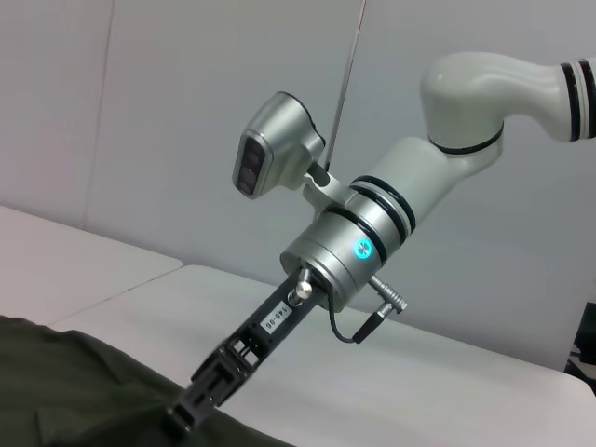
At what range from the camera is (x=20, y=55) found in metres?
0.914

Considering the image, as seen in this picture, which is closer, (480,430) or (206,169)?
(480,430)

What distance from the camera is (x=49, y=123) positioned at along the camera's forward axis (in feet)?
3.023

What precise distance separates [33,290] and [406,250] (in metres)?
0.481

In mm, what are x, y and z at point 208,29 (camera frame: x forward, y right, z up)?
(826, -121, 286)

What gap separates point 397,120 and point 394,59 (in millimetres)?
81

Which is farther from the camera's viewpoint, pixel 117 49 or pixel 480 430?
pixel 117 49

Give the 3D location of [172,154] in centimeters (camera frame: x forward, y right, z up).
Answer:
(87.2, -18.2, 11.1)

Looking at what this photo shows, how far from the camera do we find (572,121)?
43.3 cm

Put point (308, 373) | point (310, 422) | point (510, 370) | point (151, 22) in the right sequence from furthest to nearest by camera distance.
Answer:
point (151, 22) → point (510, 370) → point (308, 373) → point (310, 422)

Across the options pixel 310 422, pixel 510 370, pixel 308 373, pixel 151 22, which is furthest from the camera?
pixel 151 22

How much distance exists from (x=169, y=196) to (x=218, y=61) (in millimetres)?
219

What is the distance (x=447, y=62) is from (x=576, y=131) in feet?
0.365

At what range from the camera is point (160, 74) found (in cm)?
85.6

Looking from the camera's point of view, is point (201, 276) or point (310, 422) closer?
point (310, 422)

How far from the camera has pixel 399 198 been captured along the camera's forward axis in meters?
0.432

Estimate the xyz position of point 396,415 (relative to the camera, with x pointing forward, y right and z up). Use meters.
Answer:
(0.541, 0.099, -0.179)

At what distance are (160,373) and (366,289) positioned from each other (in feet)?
1.224

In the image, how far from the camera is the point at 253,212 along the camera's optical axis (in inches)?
33.45

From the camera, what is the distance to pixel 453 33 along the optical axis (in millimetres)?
740

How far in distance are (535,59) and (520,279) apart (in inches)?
11.26

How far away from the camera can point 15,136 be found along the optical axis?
942mm

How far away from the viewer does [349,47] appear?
0.776 m
